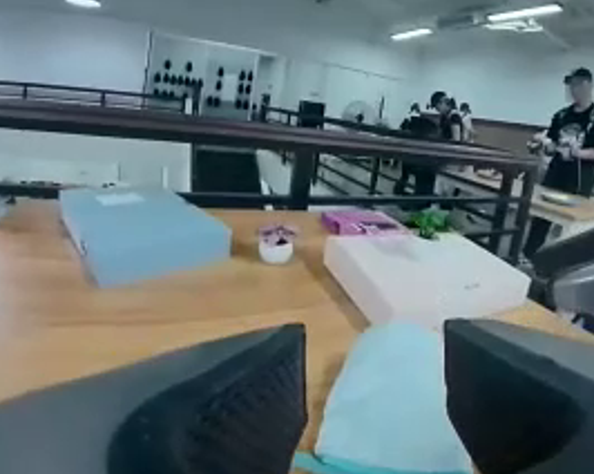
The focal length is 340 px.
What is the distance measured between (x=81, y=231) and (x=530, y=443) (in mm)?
635

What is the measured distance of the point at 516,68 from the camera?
4.14 metres

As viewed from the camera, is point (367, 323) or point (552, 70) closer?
point (367, 323)

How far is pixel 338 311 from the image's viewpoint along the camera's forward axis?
20.78 inches

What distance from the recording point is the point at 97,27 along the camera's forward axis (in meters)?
4.77

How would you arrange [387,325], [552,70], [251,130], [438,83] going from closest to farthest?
[387,325], [251,130], [552,70], [438,83]

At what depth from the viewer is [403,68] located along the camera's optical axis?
5103 mm

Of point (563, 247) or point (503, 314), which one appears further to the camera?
point (503, 314)

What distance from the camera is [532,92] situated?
404.6 centimetres

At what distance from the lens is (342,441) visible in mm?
295

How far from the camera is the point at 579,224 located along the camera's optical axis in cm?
130.0

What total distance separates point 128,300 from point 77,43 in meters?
6.40

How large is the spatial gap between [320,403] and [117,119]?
823mm

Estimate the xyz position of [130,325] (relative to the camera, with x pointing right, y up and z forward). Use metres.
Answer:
(-0.216, -0.119, 0.441)

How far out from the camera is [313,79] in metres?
5.39

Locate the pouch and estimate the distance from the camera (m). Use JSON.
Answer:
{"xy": [382, 408], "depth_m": 0.323}

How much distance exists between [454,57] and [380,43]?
4.339ft

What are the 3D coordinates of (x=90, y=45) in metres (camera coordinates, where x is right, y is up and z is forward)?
(-3.647, 2.979, 4.855)
